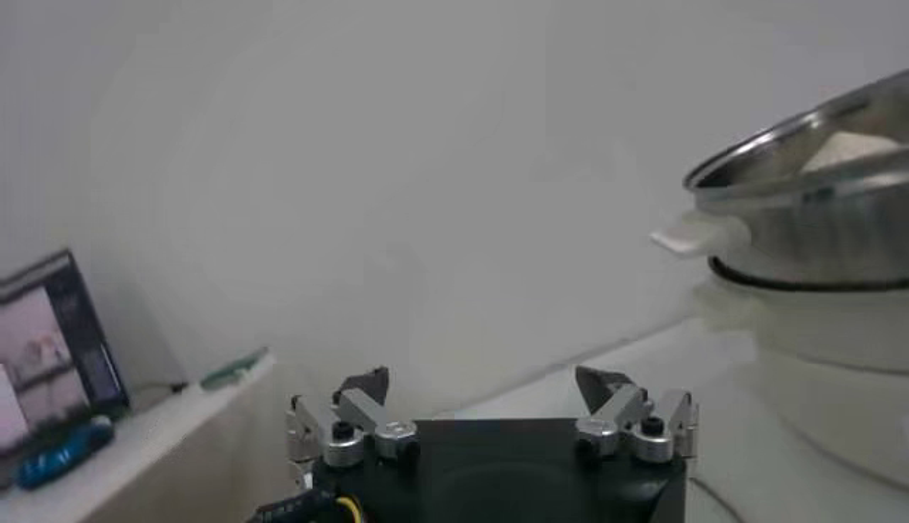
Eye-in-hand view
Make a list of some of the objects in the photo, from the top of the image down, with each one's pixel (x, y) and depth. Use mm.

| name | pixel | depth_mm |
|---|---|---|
| metal steamer pot | [763, 222] | 279 |
| white electric cooker | [801, 223] | 258 |
| black computer monitor | [57, 368] | 655 |
| green object | [229, 374] | 534 |
| blue tool | [41, 468] | 439 |

